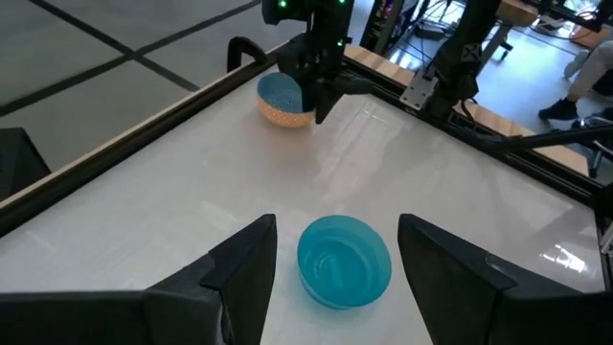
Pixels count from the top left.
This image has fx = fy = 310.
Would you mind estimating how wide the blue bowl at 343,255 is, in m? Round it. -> About 0.12 m
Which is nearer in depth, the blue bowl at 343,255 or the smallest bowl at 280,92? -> The blue bowl
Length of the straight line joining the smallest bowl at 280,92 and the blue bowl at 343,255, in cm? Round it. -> About 31 cm
